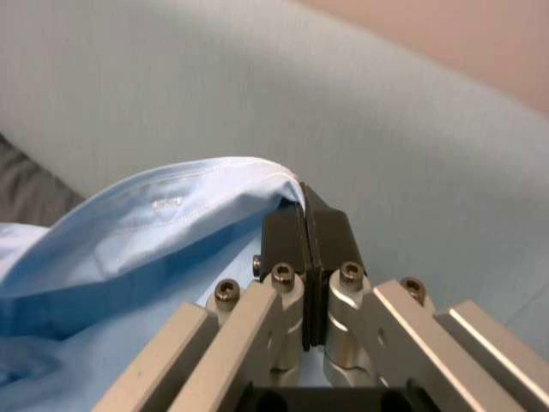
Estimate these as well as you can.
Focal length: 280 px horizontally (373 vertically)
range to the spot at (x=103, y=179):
576 mm.
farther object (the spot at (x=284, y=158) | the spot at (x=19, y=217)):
The spot at (x=19, y=217).
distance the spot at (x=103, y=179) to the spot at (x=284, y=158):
419 mm.
